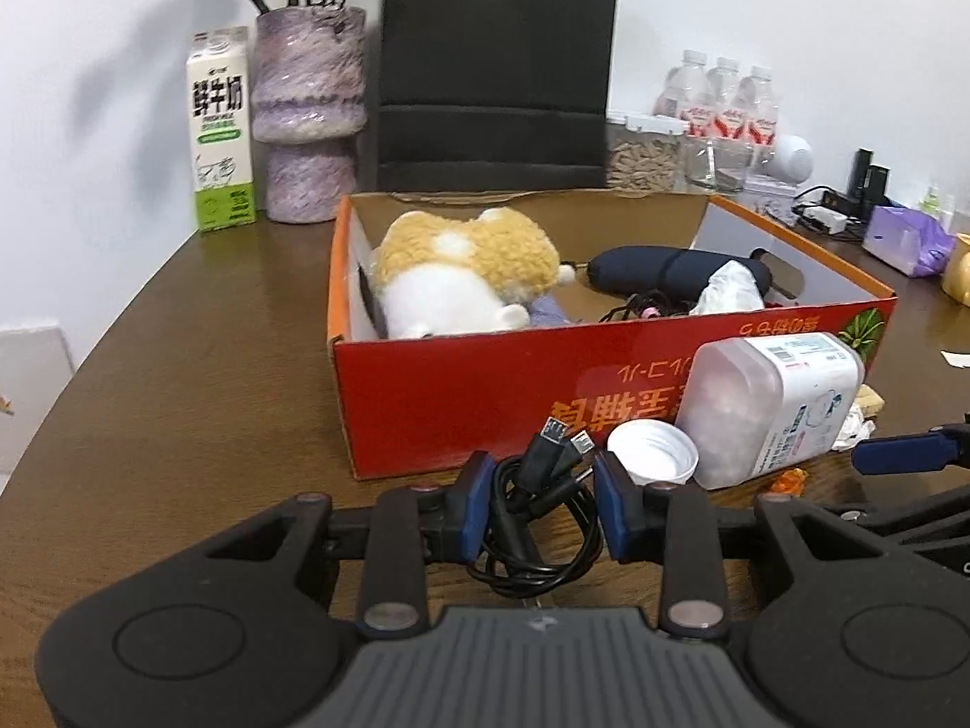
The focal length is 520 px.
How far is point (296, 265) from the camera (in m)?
0.428
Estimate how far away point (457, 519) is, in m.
0.101
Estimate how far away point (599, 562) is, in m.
0.191
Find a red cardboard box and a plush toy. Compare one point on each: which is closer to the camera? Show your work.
Red cardboard box: pixel (419, 405), depth ~ 20.3 cm
Plush toy: pixel (443, 276), depth ~ 24.3 cm
Compare the depths: 20.3 < 24.3
Closer to the camera: red cardboard box
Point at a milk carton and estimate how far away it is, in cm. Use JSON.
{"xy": [214, 66], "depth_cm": 42.7}
